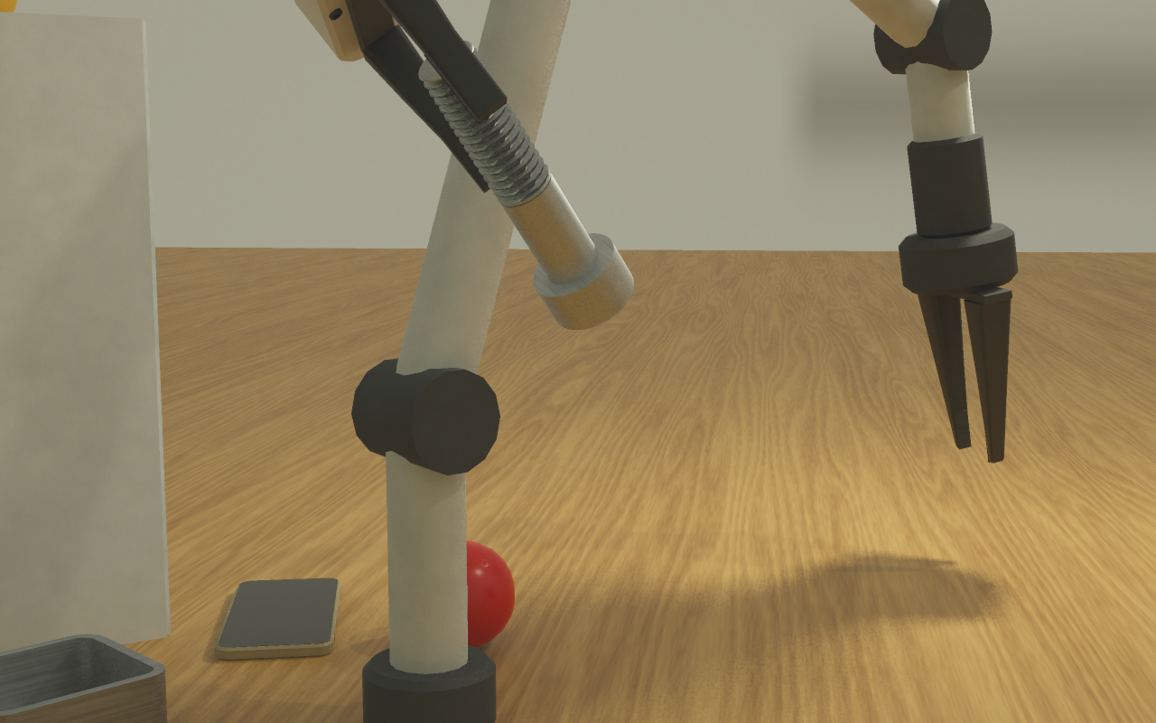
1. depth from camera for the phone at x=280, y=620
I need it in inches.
35.7 in
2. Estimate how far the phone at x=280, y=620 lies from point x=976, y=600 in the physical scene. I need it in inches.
18.0 in
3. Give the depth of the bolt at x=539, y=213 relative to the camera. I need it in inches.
18.6 in
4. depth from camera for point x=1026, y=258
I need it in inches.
181.2 in
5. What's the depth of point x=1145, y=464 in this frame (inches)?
55.8 in
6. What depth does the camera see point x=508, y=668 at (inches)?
33.2 in
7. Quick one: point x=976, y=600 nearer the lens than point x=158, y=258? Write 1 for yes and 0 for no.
1
